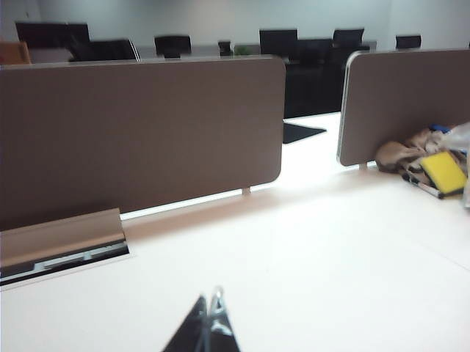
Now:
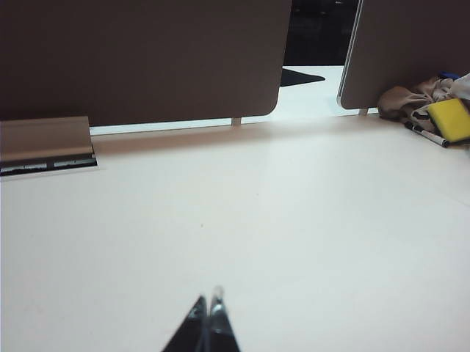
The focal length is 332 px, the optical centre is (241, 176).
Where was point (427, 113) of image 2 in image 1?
[420, 166]
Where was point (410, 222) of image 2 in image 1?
[405, 287]
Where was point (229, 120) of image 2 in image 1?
[240, 190]
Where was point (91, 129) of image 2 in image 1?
[121, 216]
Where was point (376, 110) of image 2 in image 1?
[375, 163]
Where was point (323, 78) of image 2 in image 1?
[324, 130]
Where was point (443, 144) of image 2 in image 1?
[438, 196]
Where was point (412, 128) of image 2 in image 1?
[409, 180]
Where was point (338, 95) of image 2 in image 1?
[337, 154]
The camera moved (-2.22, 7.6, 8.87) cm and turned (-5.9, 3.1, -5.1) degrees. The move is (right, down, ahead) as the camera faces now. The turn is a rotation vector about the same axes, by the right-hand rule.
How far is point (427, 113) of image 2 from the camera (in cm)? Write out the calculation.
In image 1: (420, 166)
Lens distortion: small
With the camera's turn undone = (420, 166) rotated by (5.9, -3.1, 5.1) degrees = (400, 147)
Shift in y = 147 - 113 = 34 px
Pixels from centre = 147 - 176 = -29 px
Depth = (focal length * move down - pixels from centre * move ahead) / shift = (332 * 7.6 - (-29) * 8.87) / 34 = (2523.2 - (-257.23)) / 34 = 2780.43 / 34 = 81.8 cm
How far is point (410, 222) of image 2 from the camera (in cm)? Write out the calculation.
In image 1: (405, 287)
Lens distortion: small
With the camera's turn undone = (405, 287) rotated by (5.9, -3.1, 5.1) degrees = (370, 260)
Shift in x = 370 - 410 = -40 px
Pixels from centre = 370 - 241 = 129 px
Depth = (focal length * move right - pixels from centre * move ahead) / shift = (332 * (-2.22) - 129 * 8.87) / (-40) = (-737.04 - 1144.23) / (-40) = -1881.27 / (-40) = 47.0 cm
